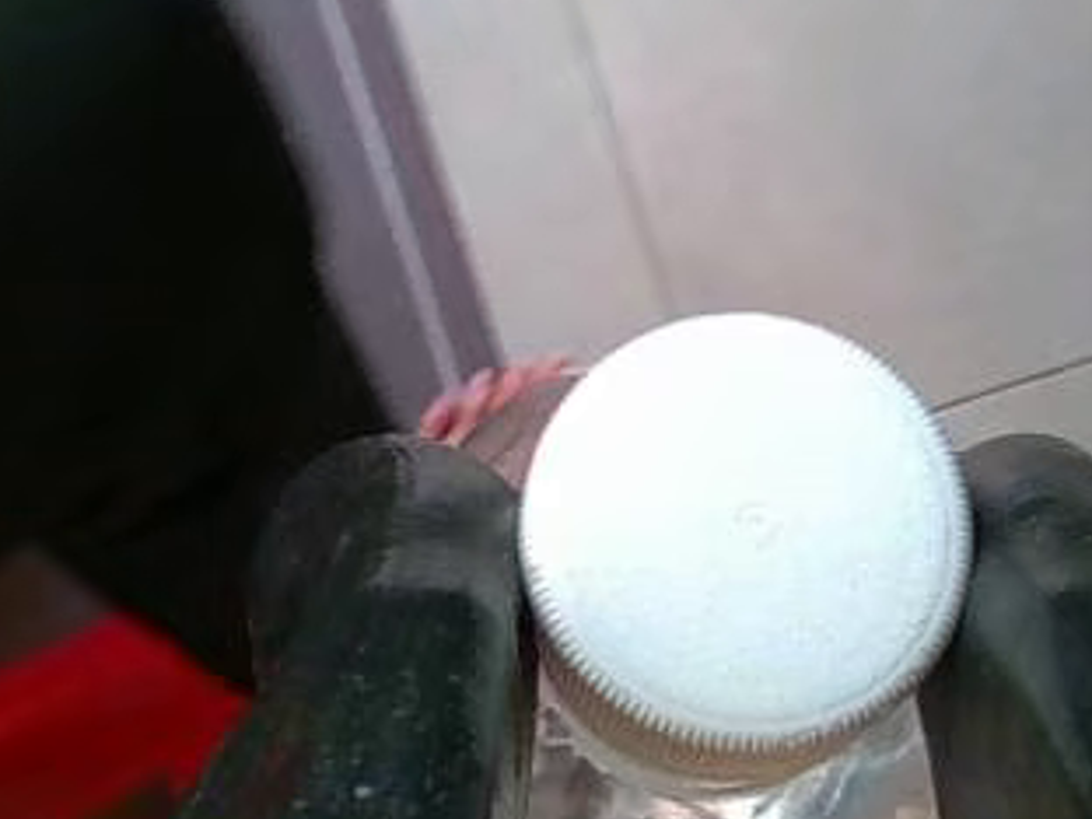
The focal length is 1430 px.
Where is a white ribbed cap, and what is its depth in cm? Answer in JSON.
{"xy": [743, 502], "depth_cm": 8.7}
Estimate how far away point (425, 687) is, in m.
0.069
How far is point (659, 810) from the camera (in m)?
0.110
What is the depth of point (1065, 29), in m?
0.638
